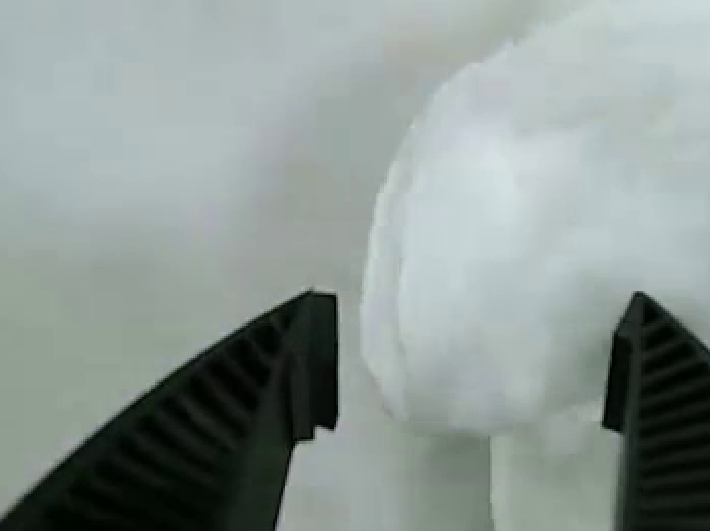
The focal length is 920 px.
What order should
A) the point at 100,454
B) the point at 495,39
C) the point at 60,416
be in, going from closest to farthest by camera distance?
the point at 100,454 → the point at 495,39 → the point at 60,416

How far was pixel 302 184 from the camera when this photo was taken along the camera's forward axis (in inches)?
6.87

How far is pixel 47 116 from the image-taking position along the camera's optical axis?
0.179 meters

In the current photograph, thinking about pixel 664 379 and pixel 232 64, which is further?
pixel 232 64

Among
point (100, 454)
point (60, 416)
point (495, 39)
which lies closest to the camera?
point (100, 454)

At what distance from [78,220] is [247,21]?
0.053m

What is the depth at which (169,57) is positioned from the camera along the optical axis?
0.563 ft

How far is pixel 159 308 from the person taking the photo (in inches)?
7.37

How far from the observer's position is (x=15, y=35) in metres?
0.175

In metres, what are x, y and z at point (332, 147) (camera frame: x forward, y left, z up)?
(0.171, 0.004, 0.022)

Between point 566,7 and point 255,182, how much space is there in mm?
66

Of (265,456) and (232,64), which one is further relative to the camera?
(232,64)

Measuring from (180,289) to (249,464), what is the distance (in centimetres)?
8.7

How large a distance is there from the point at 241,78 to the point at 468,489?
93 millimetres

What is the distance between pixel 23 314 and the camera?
193 millimetres

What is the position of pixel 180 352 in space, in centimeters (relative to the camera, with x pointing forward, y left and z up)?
(19.0, 3.5, -1.8)

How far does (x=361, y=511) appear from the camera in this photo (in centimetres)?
19.4

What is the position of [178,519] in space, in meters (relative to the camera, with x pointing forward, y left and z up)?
(0.093, 0.017, -0.025)

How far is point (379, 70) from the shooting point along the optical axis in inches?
6.52

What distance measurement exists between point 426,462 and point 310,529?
2.9 centimetres

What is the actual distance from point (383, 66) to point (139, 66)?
47mm

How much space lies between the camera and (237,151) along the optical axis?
17.5 centimetres

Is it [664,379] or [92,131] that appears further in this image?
[92,131]
